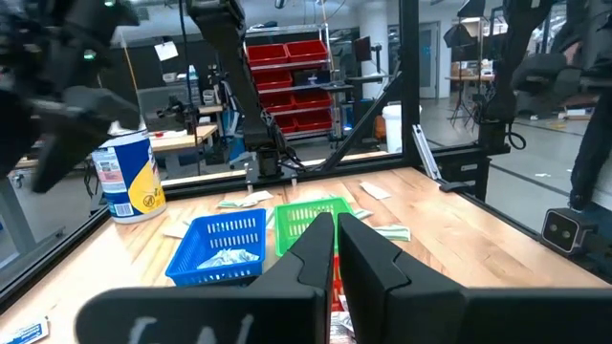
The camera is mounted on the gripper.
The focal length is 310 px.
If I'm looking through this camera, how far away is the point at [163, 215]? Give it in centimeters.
The camera is 64.9 cm from the point at [163, 215].

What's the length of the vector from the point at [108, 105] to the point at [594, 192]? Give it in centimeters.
53.8 cm

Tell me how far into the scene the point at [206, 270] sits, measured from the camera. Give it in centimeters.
34.4 cm.

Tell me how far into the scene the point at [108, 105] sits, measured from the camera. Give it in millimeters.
255 mm from the camera.

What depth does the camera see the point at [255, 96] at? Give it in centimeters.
63.6 cm, roughly.

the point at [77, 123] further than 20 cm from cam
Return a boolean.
true

